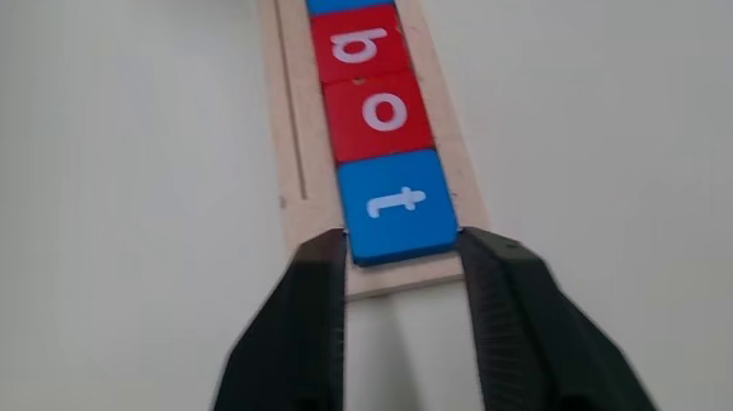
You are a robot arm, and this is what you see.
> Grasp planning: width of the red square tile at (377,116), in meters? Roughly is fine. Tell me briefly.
The span of the red square tile at (377,116) from edge to edge is 0.03 m.
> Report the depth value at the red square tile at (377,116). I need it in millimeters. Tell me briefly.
The red square tile at (377,116) lies at roughly 162 mm from the camera.
